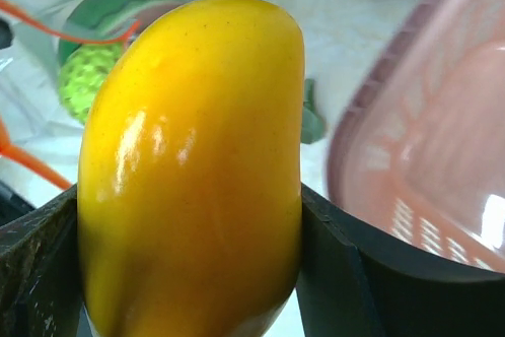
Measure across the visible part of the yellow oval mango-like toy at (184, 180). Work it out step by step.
True span ~ 5.9 cm
Opposite edges: (78, 179), (300, 183)
Apparent span = sqrt((300 - 78)**2 + (183 - 179)**2) = 222 px
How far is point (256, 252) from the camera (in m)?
0.10
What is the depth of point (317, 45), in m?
0.37
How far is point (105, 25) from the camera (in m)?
0.34
